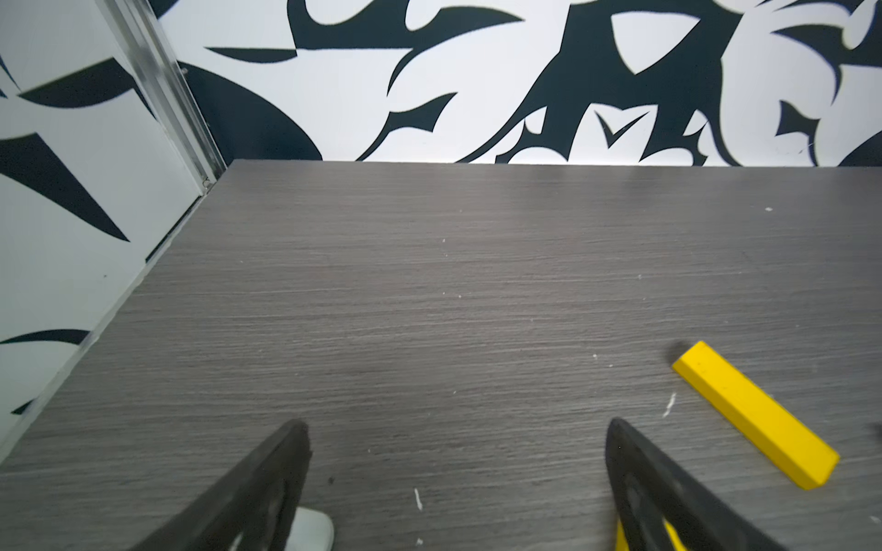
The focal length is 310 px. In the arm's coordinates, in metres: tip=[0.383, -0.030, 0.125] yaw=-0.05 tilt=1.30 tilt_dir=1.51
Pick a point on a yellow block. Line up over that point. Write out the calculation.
Yellow block: pixel (753, 416)
Spot straight below the gripper: (438, 521)
Error right in the picture ~ 0.210 m
Error up in the picture ~ 0.052 m
Picture right, in the arm's axes = (cos(yaw), sin(yaw)) = (cos(-0.05), sin(-0.05)) = (0.999, -0.050)
Picture up, in the arm's axes = (-sin(yaw), cos(yaw)) = (0.050, 0.999)
Move = error right * picture right + error up * picture up = 0.210 * (0.999, -0.050) + 0.052 * (0.050, 0.999) = (0.212, 0.041) m
Target = tip + move = (0.383, -0.030) + (0.212, 0.041) = (0.595, 0.011) m
Distance to move = sqrt(0.212**2 + 0.041**2) = 0.216 m
Lined up already (within 0.02 m)? 0.216 >= 0.02, so no
